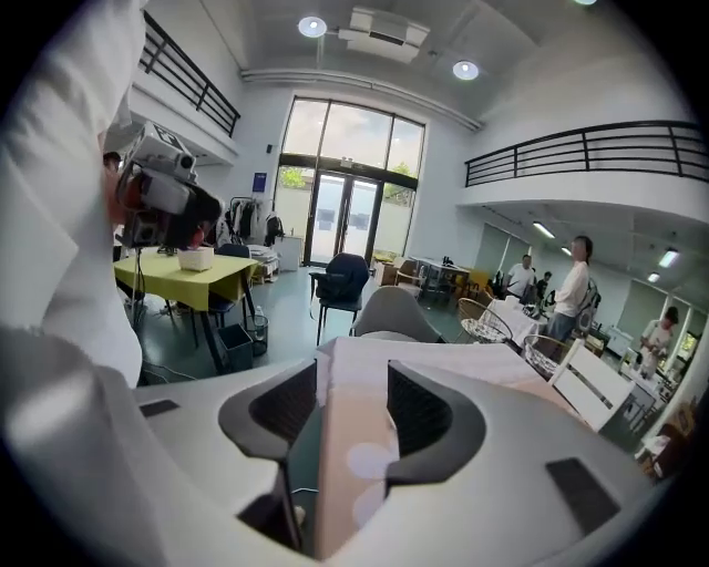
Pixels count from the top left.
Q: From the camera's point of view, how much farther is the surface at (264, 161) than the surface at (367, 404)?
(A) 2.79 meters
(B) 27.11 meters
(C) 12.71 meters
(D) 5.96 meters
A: (A) 2.79 meters
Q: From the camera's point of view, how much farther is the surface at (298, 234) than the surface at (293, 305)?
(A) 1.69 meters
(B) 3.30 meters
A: (A) 1.69 meters
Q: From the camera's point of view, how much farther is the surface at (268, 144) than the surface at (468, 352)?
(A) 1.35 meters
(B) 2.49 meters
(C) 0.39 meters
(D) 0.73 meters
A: (B) 2.49 meters
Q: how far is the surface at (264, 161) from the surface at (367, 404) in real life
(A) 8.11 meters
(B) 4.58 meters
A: (B) 4.58 meters
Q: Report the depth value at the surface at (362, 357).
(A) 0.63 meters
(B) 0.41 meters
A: (B) 0.41 meters
